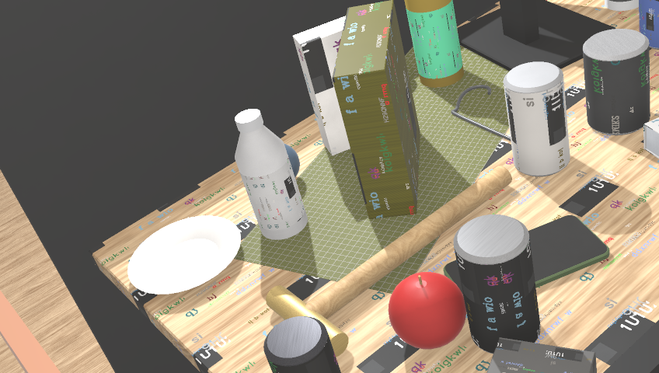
distance from camera to the can at 617,81 - 0.951 m.
which farther the box at 378,109 or the point at 133,102 - The point at 133,102.
depth order the point at 623,78 vs the point at 503,72 - farther - The point at 503,72.
point-to-point distance the box at 378,109–the can at 617,81 - 0.291 m.
